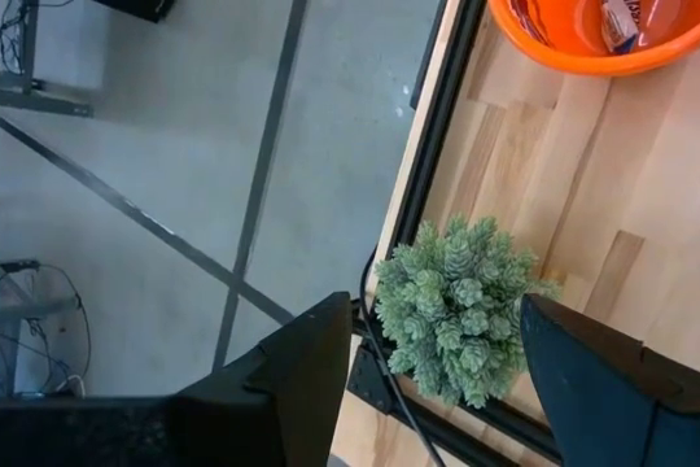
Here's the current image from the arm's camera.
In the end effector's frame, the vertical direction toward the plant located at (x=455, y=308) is down.
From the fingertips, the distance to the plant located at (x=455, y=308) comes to 215 mm.
